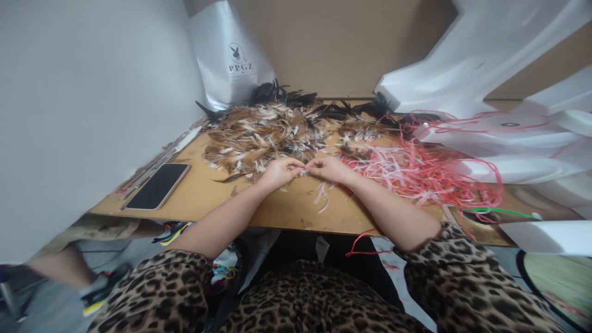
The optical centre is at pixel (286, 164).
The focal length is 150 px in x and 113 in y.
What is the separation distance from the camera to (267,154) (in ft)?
1.240

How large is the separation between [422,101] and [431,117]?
0.096m

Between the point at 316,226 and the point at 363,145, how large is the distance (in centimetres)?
32.0

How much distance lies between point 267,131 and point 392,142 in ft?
1.289

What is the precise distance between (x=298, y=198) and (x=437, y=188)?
0.979 feet

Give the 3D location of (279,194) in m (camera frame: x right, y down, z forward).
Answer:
(-0.016, 0.093, 0.342)

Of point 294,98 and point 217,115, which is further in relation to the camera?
point 294,98

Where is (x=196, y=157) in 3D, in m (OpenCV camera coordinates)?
(-0.268, -0.029, 0.435)

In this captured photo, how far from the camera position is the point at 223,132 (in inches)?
15.60

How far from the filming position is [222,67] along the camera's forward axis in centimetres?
46.5

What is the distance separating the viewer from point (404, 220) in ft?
0.755

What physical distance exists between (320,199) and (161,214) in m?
0.355

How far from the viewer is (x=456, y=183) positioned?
32.9cm

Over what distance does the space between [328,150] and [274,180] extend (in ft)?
0.741

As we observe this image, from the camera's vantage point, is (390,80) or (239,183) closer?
(239,183)

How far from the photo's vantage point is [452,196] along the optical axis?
0.302 m

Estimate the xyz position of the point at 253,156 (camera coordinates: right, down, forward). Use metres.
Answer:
(-0.086, -0.030, 0.375)

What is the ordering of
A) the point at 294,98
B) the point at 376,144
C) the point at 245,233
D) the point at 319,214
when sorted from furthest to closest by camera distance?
the point at 245,233, the point at 294,98, the point at 376,144, the point at 319,214

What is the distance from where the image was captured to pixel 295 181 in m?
0.368

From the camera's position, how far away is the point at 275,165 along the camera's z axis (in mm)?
310

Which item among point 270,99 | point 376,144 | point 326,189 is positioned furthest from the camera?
point 270,99

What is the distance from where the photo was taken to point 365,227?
28.4 centimetres

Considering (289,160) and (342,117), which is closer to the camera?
(289,160)
